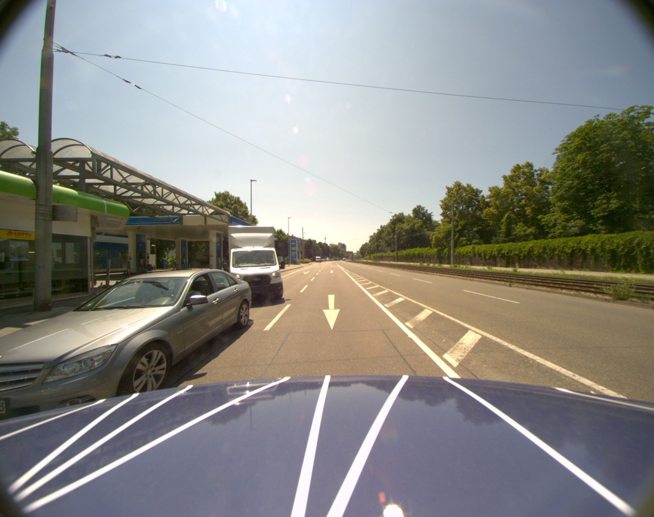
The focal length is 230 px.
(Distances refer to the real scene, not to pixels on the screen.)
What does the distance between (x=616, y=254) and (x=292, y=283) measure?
24002 millimetres

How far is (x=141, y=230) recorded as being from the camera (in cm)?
2368

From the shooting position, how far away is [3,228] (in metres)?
6.88

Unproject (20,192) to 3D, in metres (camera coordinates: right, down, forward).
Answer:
(-8.58, -1.91, 6.40)

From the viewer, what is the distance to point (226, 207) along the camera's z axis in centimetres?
4882

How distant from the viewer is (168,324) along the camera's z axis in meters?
3.13

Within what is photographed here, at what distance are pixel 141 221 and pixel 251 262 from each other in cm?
1679

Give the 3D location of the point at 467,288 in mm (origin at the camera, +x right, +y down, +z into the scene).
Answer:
(7234, 1403, 11930)

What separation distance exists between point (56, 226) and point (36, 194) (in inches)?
77.5

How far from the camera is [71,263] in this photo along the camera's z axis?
1257cm

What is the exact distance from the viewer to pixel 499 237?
3096cm

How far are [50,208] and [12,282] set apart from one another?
7.76 meters

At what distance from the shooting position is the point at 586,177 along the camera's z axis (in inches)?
812

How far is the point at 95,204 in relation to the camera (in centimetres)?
850

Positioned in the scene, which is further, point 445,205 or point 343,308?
point 445,205

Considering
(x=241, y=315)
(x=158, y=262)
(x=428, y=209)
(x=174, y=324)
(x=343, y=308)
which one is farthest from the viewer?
(x=428, y=209)

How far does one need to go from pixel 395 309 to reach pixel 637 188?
26423 mm

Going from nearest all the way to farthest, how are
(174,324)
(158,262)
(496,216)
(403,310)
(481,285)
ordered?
1. (174,324)
2. (403,310)
3. (481,285)
4. (496,216)
5. (158,262)

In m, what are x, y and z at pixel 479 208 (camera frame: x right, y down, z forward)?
(27.28, -9.43, 41.33)

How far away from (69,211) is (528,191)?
4463cm

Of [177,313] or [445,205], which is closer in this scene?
[177,313]

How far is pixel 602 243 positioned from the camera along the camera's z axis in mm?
17832

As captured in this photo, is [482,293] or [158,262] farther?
[158,262]
